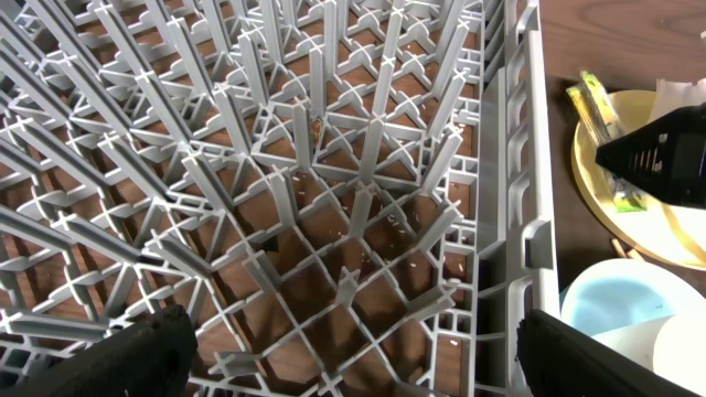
the grey dish rack near 332,199 distance to camera:
285 millimetres.
the point at 36,249 depth estimate:
271 millimetres.
depth to the point at 20,369:
228 millimetres.
nearer item, the point at 613,174 vs the point at 342,294:
The point at 342,294.
